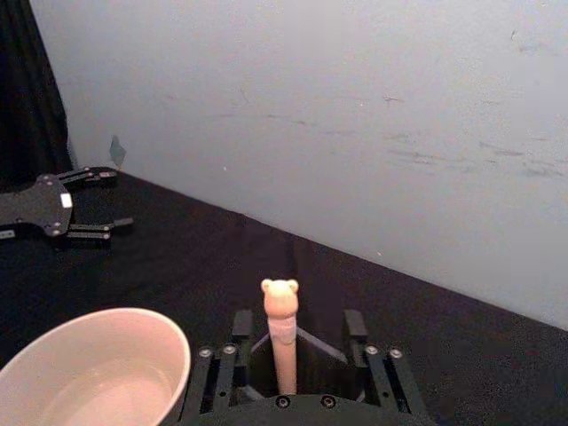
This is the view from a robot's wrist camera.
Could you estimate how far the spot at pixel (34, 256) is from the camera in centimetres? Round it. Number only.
49
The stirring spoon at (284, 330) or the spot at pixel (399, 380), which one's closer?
spot at pixel (399, 380)
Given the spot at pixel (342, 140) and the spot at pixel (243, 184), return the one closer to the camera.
spot at pixel (342, 140)
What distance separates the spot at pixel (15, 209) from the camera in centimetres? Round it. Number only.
33
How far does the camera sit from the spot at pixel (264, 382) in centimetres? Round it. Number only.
20
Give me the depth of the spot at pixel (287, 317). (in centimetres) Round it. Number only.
18
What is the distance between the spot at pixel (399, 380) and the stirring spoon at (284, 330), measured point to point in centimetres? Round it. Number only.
8
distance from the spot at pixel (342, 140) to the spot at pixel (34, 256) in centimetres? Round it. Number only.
46
